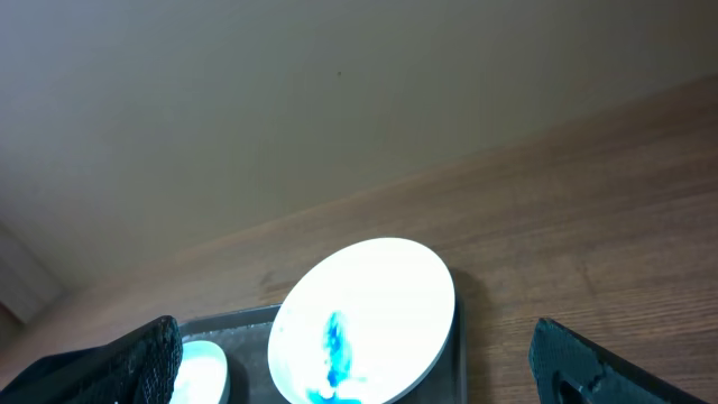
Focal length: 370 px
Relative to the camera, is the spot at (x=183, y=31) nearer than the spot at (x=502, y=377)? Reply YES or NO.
NO.
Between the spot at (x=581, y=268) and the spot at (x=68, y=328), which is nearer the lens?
The spot at (x=581, y=268).
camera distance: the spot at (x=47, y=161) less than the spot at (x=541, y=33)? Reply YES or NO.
NO.
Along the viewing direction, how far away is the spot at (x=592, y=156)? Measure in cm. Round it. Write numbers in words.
Forty-four centimetres.
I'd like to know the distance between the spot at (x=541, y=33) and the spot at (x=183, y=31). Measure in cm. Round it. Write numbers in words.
Fifty-two centimetres.
